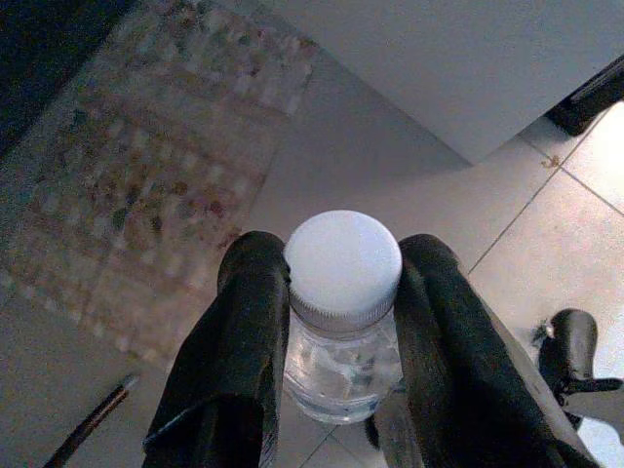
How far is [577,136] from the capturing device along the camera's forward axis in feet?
2.071

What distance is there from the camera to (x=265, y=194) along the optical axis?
0.674 m

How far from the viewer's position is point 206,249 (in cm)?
67.8

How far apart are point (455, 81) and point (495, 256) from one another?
0.957ft

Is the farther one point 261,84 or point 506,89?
point 261,84

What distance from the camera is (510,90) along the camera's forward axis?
0.423 metres

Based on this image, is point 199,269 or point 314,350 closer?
point 314,350

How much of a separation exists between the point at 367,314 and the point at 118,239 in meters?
0.706

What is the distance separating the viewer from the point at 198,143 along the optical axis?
694mm

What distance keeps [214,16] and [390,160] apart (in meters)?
0.413

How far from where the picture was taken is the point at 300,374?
11.7 cm

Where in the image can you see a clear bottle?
(342, 347)

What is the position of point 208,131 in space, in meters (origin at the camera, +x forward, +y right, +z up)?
(0.694, -0.184, 0.178)

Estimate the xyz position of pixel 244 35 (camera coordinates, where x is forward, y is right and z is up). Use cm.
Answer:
(70.3, -12.3, 35.1)

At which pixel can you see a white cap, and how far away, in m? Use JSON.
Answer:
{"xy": [342, 264], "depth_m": 0.089}

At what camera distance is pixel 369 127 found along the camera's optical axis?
661 mm

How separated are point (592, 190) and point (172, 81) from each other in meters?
0.731

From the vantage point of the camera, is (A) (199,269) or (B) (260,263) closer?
(B) (260,263)

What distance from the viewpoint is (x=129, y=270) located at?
0.689m
